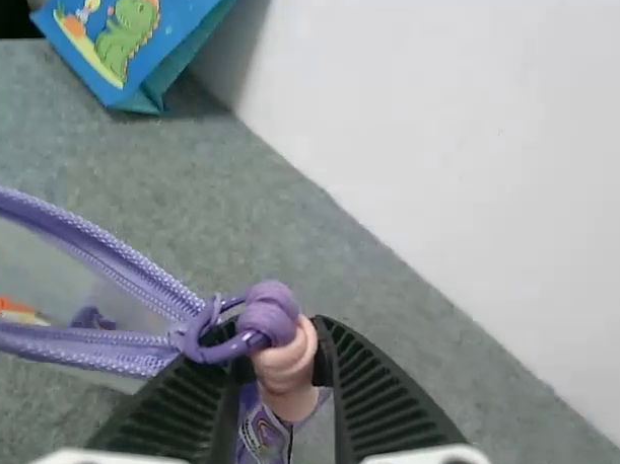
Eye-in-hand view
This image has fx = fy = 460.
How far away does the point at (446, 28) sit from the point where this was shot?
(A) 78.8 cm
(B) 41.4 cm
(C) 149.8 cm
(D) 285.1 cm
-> (B) 41.4 cm
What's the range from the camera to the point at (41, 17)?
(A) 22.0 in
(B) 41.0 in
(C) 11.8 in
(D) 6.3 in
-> (A) 22.0 in
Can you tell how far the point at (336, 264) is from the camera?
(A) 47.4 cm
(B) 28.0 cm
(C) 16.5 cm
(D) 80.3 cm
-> (A) 47.4 cm
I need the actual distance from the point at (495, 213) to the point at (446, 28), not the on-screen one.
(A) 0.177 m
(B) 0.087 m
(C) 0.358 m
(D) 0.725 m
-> (A) 0.177 m
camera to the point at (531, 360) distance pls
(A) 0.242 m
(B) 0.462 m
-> (B) 0.462 m
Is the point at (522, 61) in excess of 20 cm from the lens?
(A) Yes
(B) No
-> (A) Yes
